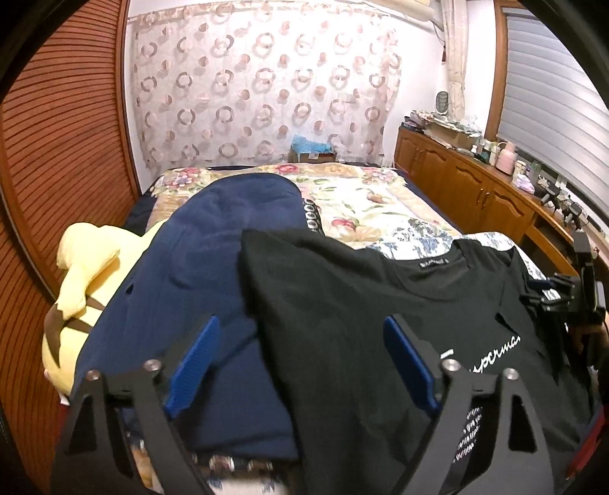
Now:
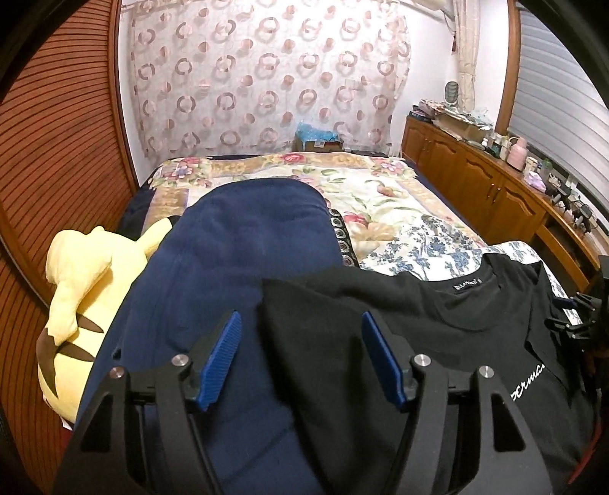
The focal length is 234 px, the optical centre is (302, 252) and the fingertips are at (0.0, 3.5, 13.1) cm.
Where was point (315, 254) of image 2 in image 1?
[286, 223]
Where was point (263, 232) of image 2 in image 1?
[249, 209]
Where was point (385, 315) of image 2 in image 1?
[346, 275]
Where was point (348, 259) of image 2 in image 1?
[314, 231]
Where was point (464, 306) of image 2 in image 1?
[430, 280]
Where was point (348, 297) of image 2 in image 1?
[308, 251]
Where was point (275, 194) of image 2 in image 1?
[259, 184]
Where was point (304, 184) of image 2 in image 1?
[285, 178]
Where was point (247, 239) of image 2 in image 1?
[236, 214]
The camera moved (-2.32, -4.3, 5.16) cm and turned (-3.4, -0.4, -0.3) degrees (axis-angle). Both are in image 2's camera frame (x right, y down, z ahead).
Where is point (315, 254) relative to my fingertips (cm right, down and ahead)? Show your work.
Match in image 1: (286, 223)
Lens distortion: small
Corrected for the turn = (286, 223) rotated by (3.4, 0.4, 0.3) degrees = (288, 209)
Disparity in y = 209 − 254 = -45 px
Pixels from centre = 209 − 252 = -43 px
Depth = (focal length × move down − pixels from centre × move ahead) ÷ disparity = (234 × (-4.3) − (-43) × 5.16) ÷ (-45) = (-1006.2 − (-221.88)) ÷ (-45) = -784.32 ÷ (-45) = 17.4 cm
Right of the camera = (x − centre x) × depth ÷ focal length = (315 − 302) × 17.4 ÷ 234 = 1.0 cm
Down from the camera = (y − centre y) × depth ÷ focal length = (254 − 252) × 17.4 ÷ 234 = 0.1 cm
Offset = (right, down, depth) − fingertips = (1.0, 0.1, 17.4) − (0.0, 3.5, 13.1) = (1.0, -3.4, 4.3) cm
Would closing now pinch that exact spot? no
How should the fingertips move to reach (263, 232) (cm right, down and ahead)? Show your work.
Match in image 1: (249, 209)
Lens distortion: small
Corrected for the turn = (249, 209) rotated by (3.4, 0.4, 0.3) degrees = (250, 194)
Disparity in y = 194 − 232 = -38 px
Pixels from centre = 194 − 252 = -58 px
Depth = (focal length × move down − pixels from centre × move ahead) ÷ disparity = (234 × (-4.3) − (-58) × 5.16) ÷ (-38) = (-1006.2 − (-299.28)) ÷ (-38) = -706.92 ÷ (-38) = 18.6 cm
Right of the camera = (x − centre x) × depth ÷ focal length = (263 − 302) × 18.6 ÷ 234 = -3.1 cm
Down from the camera = (y − centre y) × depth ÷ focal length = (232 − 252) × 18.6 ÷ 234 = -1.6 cm
Offset = (right, down, depth) − fingertips = (-3.1, -1.6, 18.6) − (0.0, 3.5, 13.1) = (-3.1, -5.1, 5.5) cm
Would closing now pinch that exact spot? no
